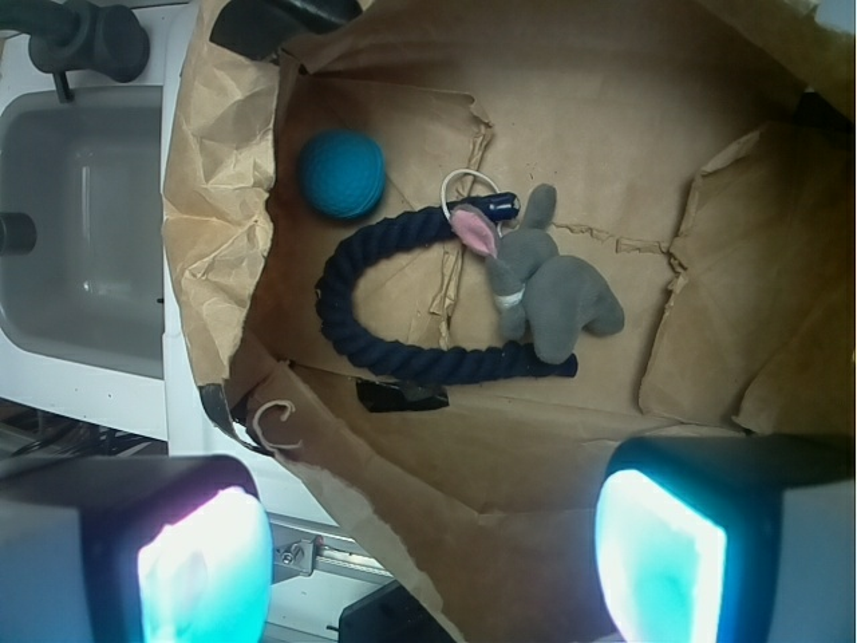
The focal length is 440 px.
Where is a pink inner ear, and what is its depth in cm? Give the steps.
Pixel: (474, 228)
Edges: (454, 209), (496, 251)
Size in the image = sqrt((496 - 454)^2 + (251 - 209)^2) = 59 px
True size: about 2.6 cm
Depth = focal length * true size / size in the image = 440 * 2.6 / 59 = 19.4 cm
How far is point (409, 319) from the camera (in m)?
0.231
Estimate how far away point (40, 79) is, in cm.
26.6
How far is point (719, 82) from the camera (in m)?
0.185
